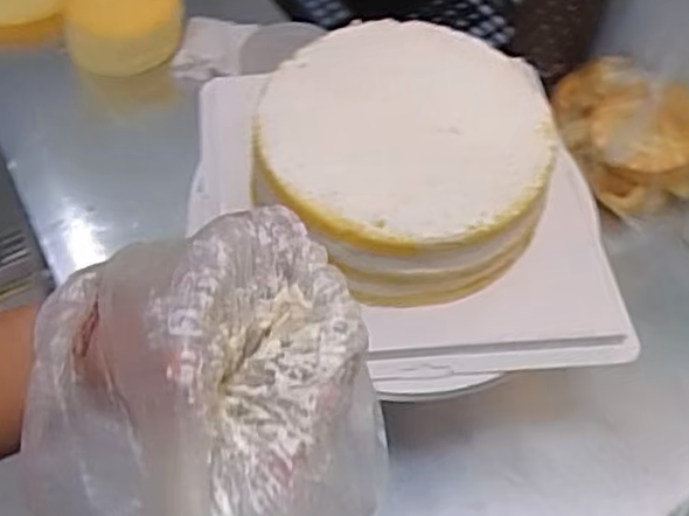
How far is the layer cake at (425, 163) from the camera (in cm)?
53.8
